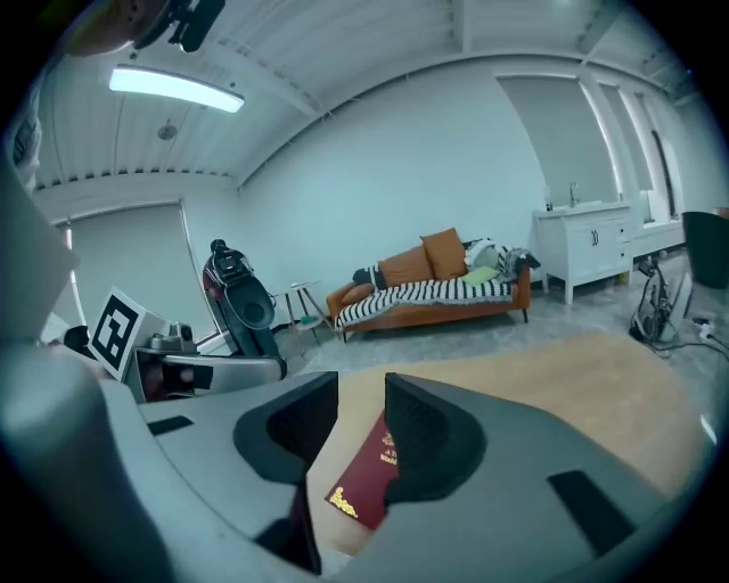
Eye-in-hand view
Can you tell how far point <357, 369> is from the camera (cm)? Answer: 129 centimeters.
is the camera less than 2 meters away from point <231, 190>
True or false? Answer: False.
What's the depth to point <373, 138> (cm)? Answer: 158 centimeters.
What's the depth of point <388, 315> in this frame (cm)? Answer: 136 centimeters.
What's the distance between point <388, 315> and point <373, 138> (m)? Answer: 1.94 meters.
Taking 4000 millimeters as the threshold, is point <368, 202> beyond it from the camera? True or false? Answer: False.
